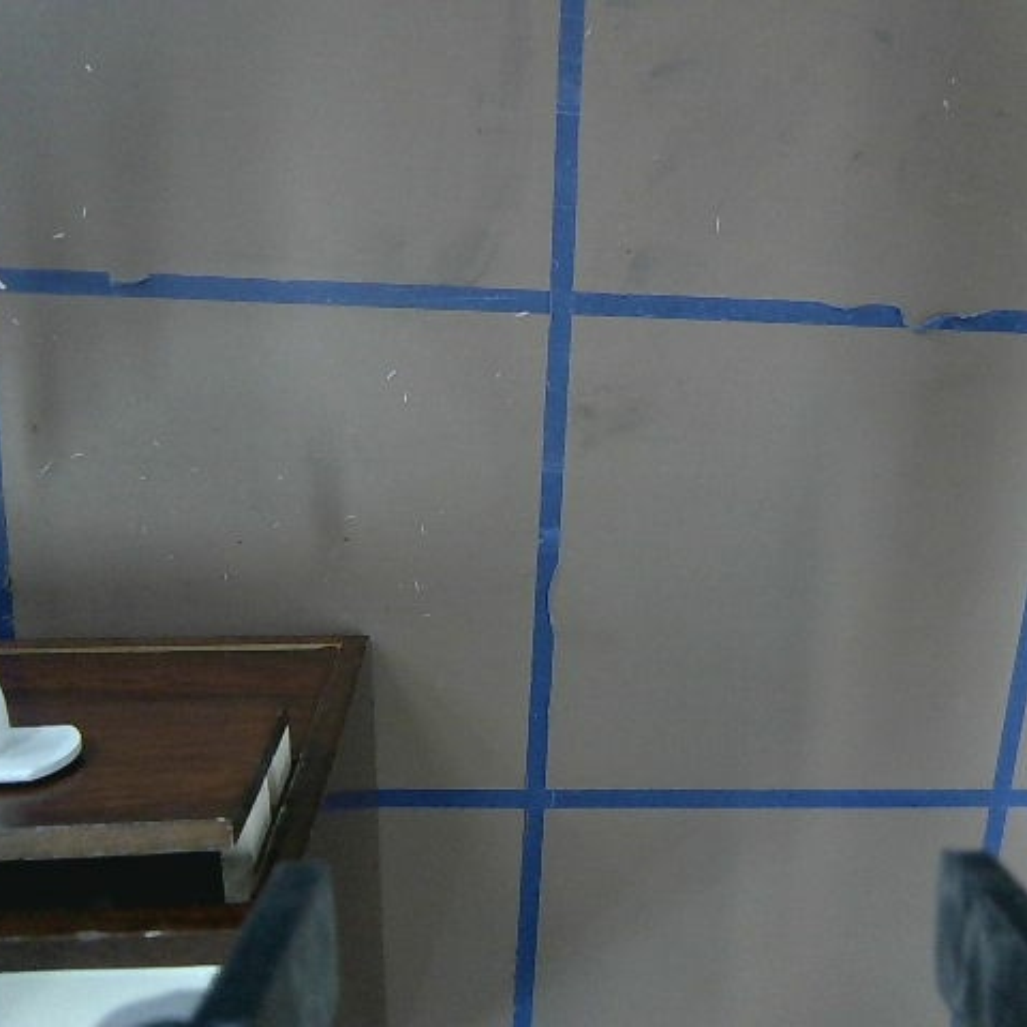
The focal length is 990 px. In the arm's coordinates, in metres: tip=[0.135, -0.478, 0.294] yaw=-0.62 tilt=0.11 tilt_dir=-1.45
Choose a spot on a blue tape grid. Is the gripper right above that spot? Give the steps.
Blue tape grid: pixel (1000, 814)
Where the gripper would land: (533, 523)
Offset right in the picture: about 0.236 m
Offset up in the picture: about -0.165 m
Picture right, in the arm's axes = (cos(yaw), sin(yaw)) = (cos(-0.62), sin(-0.62)) = (0.814, -0.581)
Picture up, in the arm's axes = (-sin(yaw), cos(yaw)) = (0.581, 0.814)
Move = offset right * picture right + offset up * picture up = 0.236 * (0.814, -0.581) + (-0.165) * (0.581, 0.814) = (0.096, -0.271) m
Target = tip + move = (0.135, -0.478) + (0.096, -0.271) = (0.231, -0.749) m
Distance to move = sqrt(0.096^2 + (-0.271)^2) = 0.288 m
Lined up (within 0.02 m)? 0.288 >= 0.02, so no
